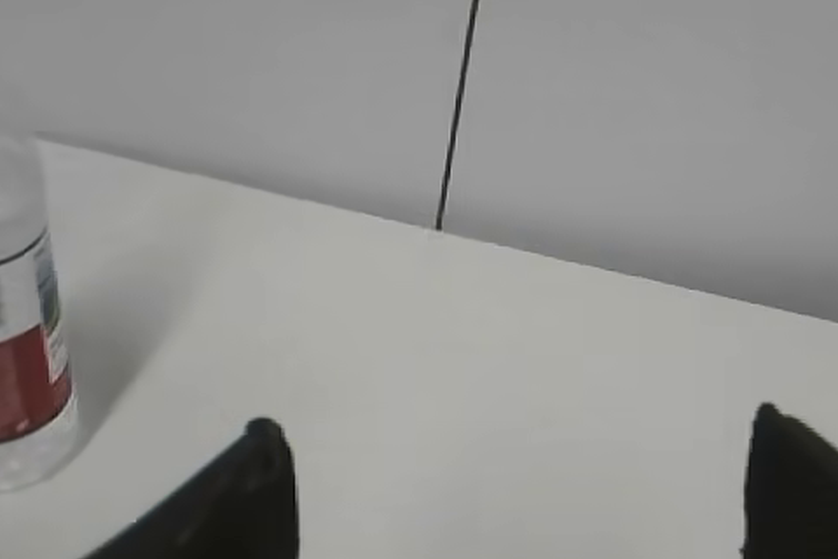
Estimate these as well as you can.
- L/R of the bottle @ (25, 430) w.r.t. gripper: left
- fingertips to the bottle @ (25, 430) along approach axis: 0.211 m
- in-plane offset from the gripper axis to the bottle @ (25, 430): 0.204 m left / 0.128 m down
